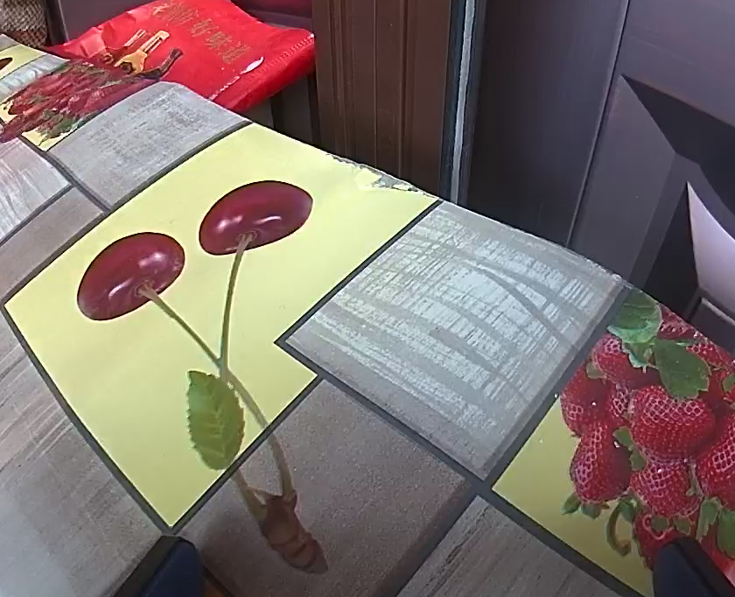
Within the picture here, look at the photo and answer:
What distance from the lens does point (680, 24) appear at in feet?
0.886

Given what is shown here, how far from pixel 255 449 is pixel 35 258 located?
0.422 feet

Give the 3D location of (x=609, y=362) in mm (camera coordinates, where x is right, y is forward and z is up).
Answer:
(61, 126, -15)

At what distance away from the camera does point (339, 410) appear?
0.416 ft

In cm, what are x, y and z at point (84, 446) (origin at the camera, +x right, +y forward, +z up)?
(-7.6, 12.6, -3.6)

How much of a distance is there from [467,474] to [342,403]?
35mm

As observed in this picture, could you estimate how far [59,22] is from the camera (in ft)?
1.894

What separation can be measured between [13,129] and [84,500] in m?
0.263

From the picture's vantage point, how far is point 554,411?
0.119 metres

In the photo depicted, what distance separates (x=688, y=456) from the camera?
0.105 m

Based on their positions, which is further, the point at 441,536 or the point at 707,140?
the point at 707,140

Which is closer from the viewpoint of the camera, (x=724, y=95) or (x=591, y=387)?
(x=591, y=387)

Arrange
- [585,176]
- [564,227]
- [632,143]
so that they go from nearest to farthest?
[632,143]
[585,176]
[564,227]

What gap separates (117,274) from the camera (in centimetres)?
16.8

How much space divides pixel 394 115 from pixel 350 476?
0.273m

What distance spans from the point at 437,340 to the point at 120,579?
0.098m

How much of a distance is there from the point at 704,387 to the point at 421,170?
26.2cm

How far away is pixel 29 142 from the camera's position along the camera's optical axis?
24.6 cm

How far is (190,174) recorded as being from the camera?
201 millimetres

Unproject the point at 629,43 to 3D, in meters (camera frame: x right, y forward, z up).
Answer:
(0.167, 0.305, 0.180)

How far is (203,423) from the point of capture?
0.421 feet

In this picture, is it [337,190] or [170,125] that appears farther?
[170,125]

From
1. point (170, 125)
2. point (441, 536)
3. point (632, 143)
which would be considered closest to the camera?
point (441, 536)
